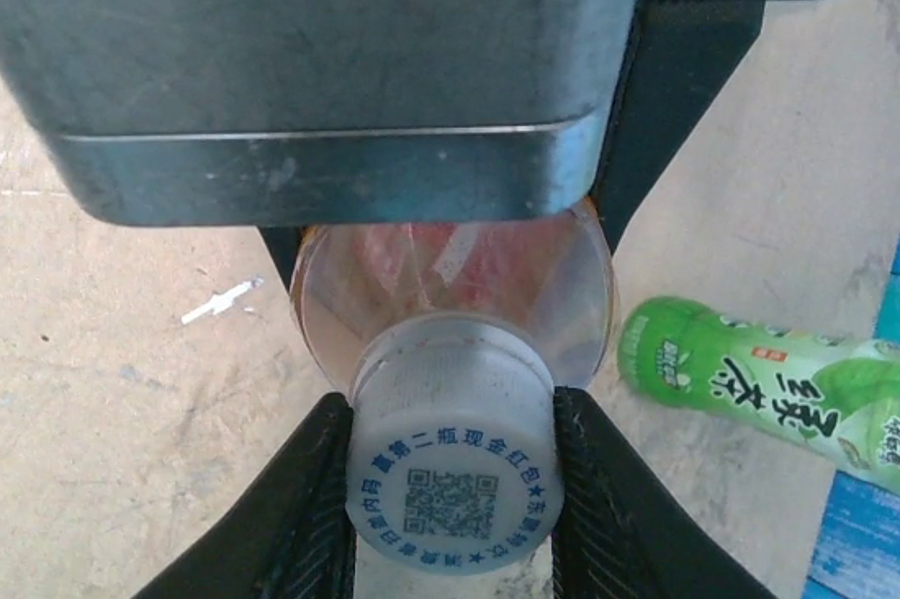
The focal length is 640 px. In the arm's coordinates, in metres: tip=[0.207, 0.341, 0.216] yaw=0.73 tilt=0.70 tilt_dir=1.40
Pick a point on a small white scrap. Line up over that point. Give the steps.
Small white scrap: pixel (226, 300)
Going straight down, the gripper lands at: (456, 424)
Offset right in the image ≈ 0.015 m, ignoring height (the point only appears left of the landing spot because of the viewpoint)
Offset up in the image ≈ -0.021 m, ignoring height (the point only appears above the landing spot because of the viewpoint)
Image right, in the arm's axes = (cos(yaw), sin(yaw)) = (cos(0.73), sin(0.73)) = (0.745, 0.667)
Image up, in the arm's axes = (-sin(yaw), cos(yaw)) = (-0.667, 0.745)
Move = offset right × image right + offset up × image up = 0.015 × (0.745, 0.667) + (-0.021) × (-0.667, 0.745) = (0.025, -0.006) m
New position = tip + move = (0.207, 0.341) + (0.025, -0.006) = (0.232, 0.335) m
Length of the move = √(0.025² + (-0.006)²) = 0.026 m
Lined up already (within 0.02 m)? 0.026 ≥ 0.02, so no
